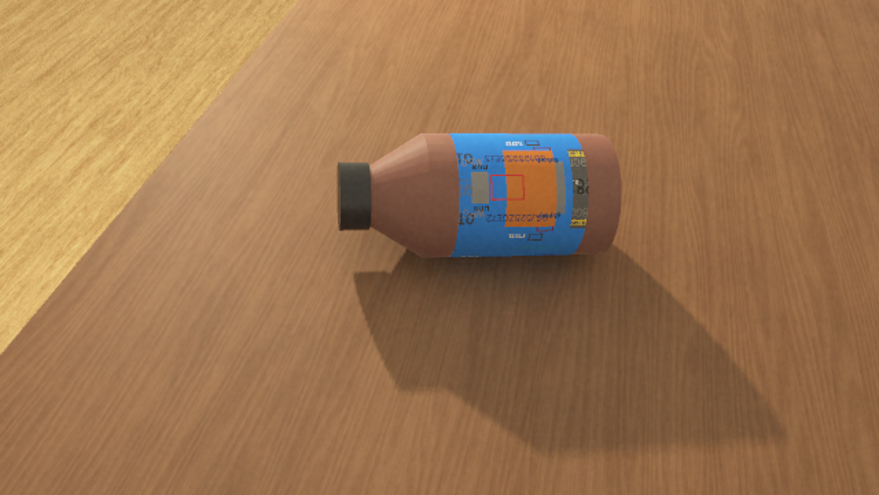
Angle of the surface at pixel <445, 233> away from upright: 3 degrees
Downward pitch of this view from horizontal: 41 degrees
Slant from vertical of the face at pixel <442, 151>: 81 degrees
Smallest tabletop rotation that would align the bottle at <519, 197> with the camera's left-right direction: 8 degrees
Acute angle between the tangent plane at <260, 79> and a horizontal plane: 0 degrees
